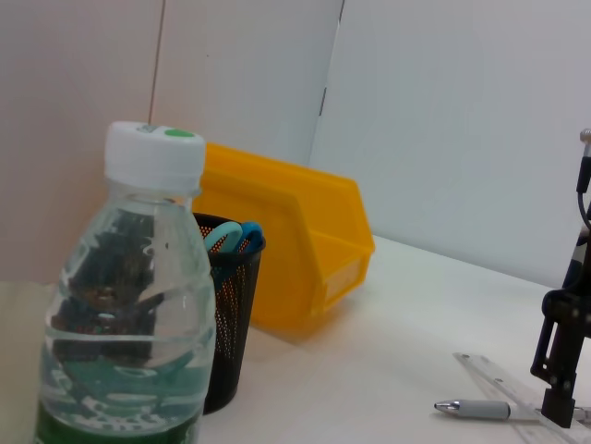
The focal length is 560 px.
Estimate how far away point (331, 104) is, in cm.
88.1
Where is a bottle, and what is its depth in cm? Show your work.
Pixel: (130, 344)
Edge pixels: (59, 280), (213, 295)
Span in pixels = √((213 - 59)² + (295 - 280)²) = 155 px
Physical span ≈ 5.2 cm
Depth = focal length · physical span / span in pixels = 560 · 5.2 / 155 = 18.8 cm
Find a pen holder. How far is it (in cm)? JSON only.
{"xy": [235, 270], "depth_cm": 32.1}
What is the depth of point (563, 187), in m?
0.759
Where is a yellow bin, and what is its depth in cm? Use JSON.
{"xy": [257, 191], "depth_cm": 44.5}
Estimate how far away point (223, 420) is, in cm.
34.1
